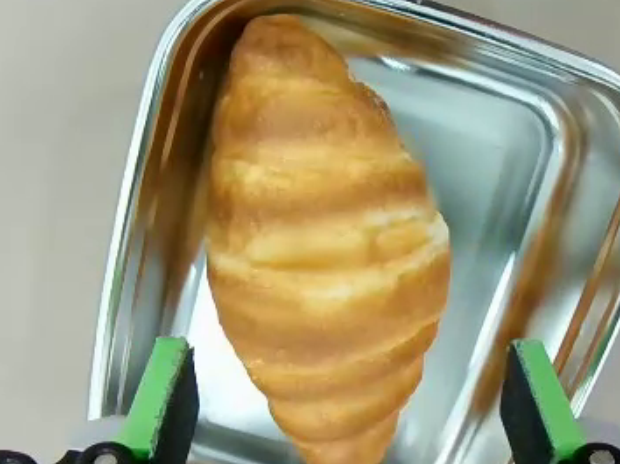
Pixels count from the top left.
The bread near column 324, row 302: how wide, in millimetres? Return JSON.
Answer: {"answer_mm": 67}
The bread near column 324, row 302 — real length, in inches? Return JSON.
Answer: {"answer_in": 4.2}
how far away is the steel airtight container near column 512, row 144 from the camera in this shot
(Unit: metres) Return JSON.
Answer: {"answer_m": 0.193}
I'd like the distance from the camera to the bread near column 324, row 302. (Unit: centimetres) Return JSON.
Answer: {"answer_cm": 16.1}
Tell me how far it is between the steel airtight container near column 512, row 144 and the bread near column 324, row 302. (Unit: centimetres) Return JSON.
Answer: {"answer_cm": 7.7}
